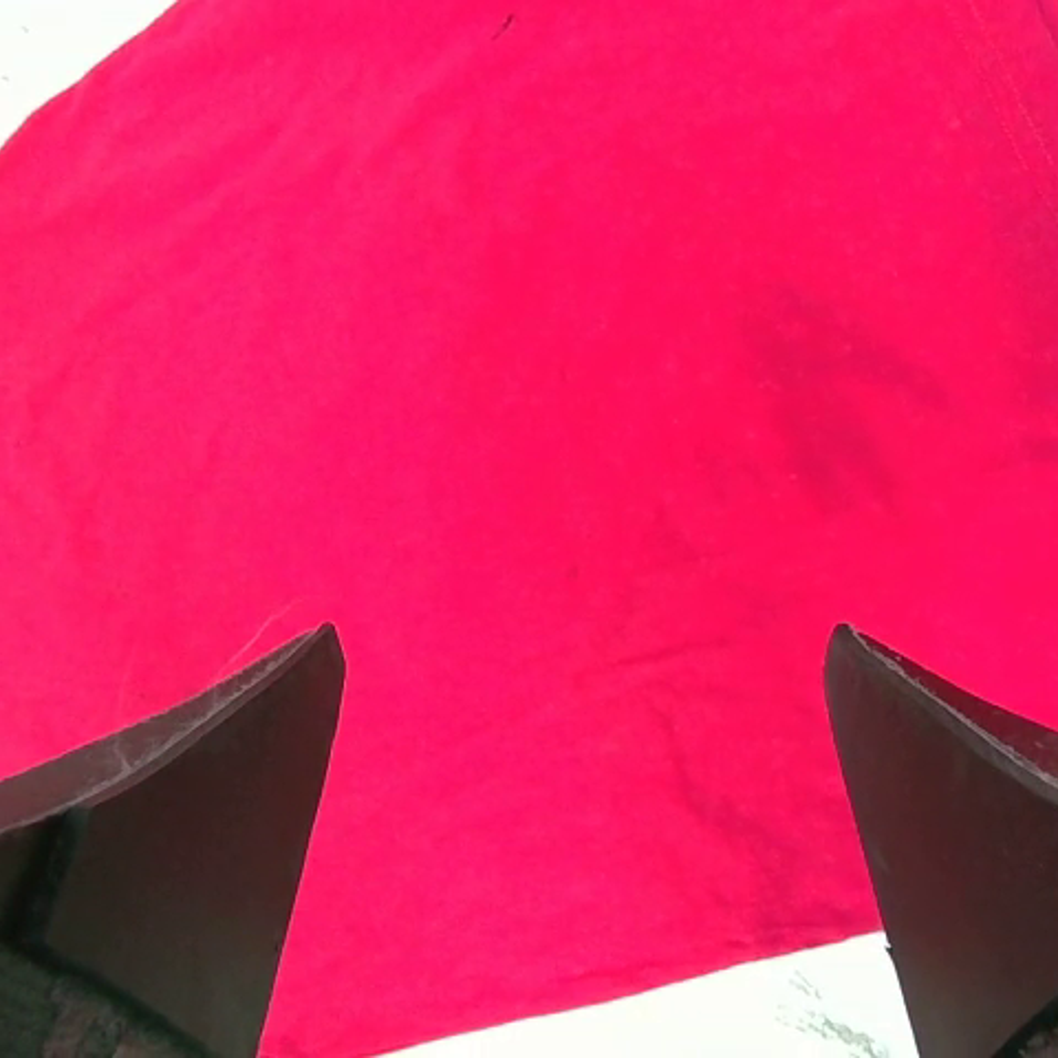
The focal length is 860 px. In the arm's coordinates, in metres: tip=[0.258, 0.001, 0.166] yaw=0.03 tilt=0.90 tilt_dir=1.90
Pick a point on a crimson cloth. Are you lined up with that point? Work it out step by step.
Crimson cloth: pixel (583, 351)
Where the gripper would land if lowered straight down: (739, 581)
Gap right in the image: about -0.054 m
Gap up in the image: about 0.082 m
Image right, in the arm's axes = (cos(yaw), sin(yaw)) = (cos(0.03), sin(0.03)) = (1.000, 0.030)
Image up, in the arm's axes = (-sin(yaw), cos(yaw)) = (-0.030, 1.000)
Move = gap right * image right + gap up * image up = -0.054 * (1.000, 0.030) + 0.082 * (-0.030, 1.000) = (-0.056, 0.080) m
Goal = tip + move = (0.258, 0.001) + (-0.056, 0.080) = (0.202, 0.081) m
Distance to move = sqrt((-0.056)^2 + 0.080^2) = 0.098 m
Lined up (within 0.02 m)? 0.098 >= 0.02, so no
